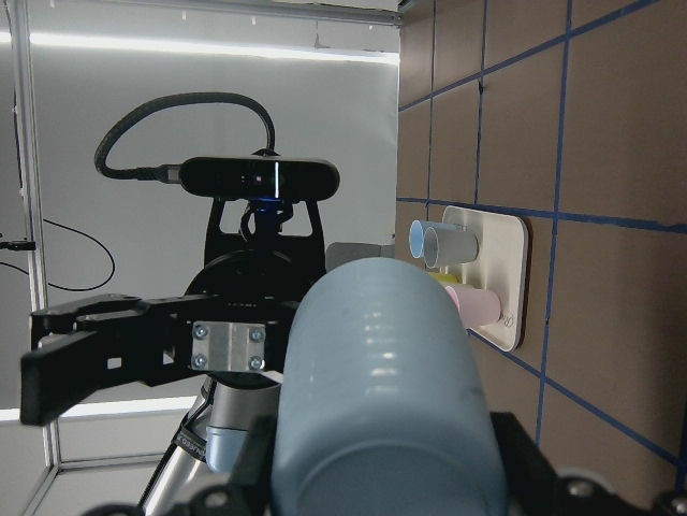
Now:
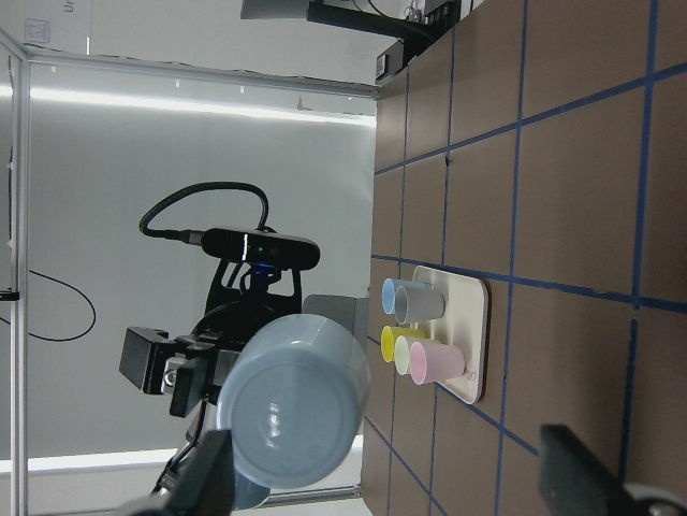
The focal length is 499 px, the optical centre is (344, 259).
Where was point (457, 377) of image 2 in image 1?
[493, 323]
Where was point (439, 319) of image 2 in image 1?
[472, 262]
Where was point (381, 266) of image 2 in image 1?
[407, 208]
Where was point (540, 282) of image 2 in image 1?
[591, 216]
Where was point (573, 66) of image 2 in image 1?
out of view
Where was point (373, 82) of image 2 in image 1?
[395, 8]
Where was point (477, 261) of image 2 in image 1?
[515, 198]
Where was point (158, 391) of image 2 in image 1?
moved
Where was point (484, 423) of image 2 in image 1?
[523, 371]
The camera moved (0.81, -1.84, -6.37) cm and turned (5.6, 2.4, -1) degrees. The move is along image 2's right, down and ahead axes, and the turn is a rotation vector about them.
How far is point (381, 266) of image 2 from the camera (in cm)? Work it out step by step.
Same point in image 1: (407, 208)
Lens distortion: small
Without the rotation = (407, 208) rotated by (-5.6, -2.4, 1) degrees = (386, 258)
Shift in y = 258 - 266 = -8 px, too small to triangulate
Estimated depth ≈ 138.4 cm
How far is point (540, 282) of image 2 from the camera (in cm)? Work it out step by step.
Same point in image 1: (591, 216)
Lens distortion: small
Without the rotation = (591, 216) rotated by (-5.6, -2.4, 1) degrees = (565, 269)
Shift in x = 565 - 540 = 25 px
Pixels from centre = 565 - 344 = 221 px
Depth = (focal length · move right - pixels from centre · move ahead) / shift = (499 · 0.81 - 221 · (-6.37)) / 25 = (404.19 - (-1407.77)) / 25 = 1811.96 / 25 = 72.5 cm
